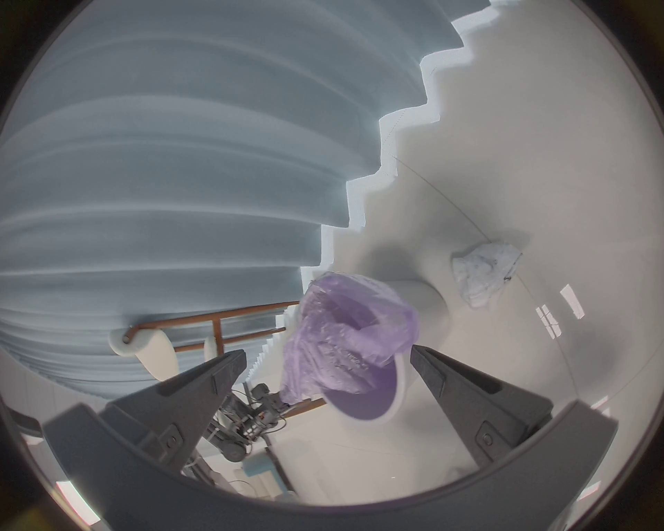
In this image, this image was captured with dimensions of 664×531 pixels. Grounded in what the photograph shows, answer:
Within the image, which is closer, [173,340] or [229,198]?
[229,198]

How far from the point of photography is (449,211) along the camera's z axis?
1.018ft

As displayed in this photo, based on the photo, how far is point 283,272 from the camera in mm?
706

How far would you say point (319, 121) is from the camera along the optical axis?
27.1 centimetres

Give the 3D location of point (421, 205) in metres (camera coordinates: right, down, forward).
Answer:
(0.197, -0.131, 0.356)

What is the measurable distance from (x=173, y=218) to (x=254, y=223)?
22.2cm

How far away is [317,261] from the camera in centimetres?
63.4

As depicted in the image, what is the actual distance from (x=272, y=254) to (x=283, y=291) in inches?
8.67

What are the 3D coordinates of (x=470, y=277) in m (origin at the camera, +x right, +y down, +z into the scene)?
(0.230, 0.020, 0.251)

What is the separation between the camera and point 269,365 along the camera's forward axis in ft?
4.269

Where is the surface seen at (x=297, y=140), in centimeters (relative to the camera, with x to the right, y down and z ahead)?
(-6.5, -23.3, 29.3)

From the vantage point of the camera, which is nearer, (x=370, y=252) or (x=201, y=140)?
(x=201, y=140)

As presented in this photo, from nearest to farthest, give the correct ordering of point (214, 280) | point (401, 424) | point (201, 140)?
point (201, 140) < point (401, 424) < point (214, 280)

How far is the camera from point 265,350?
1317mm

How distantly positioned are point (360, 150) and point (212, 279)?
1.932ft

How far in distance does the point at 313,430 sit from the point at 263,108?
1.378m

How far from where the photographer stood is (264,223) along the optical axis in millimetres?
506

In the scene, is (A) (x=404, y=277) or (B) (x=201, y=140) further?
(A) (x=404, y=277)

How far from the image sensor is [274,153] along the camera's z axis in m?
0.341

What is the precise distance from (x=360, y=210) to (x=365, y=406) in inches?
18.30

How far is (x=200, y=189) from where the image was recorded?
27.9 cm

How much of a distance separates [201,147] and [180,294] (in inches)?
17.84

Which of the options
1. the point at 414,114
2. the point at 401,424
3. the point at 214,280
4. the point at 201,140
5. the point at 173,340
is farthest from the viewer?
the point at 173,340
